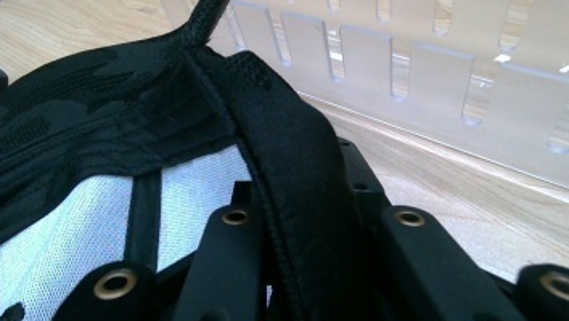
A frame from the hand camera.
- Please tell me the depth of the point at [552, 231] as seen from the camera. I need it in centimeters.
- roughly 17.5cm
- Quick one: depth of the point at [102, 20] (centimeters)?
- roughly 35.7cm
- The point at [552, 231] to the point at [102, 20], how far (centimeters)?
- roughly 41.4cm
- Tell me the distance from the viewpoint to the cap at [177, 119]. I need it in centimeters.
- roughly 17.6cm
- Tell me the distance from the viewpoint to the point at [79, 222]. I need it in centimeters.
- roughly 14.7cm
- Hey, which is nearer the camera, the point at [545, 233] or the point at [282, 198]?
- the point at [282, 198]
- Estimate the distance from the camera to the point at [240, 113]. I need it in centimeters.
- roughly 9.4cm
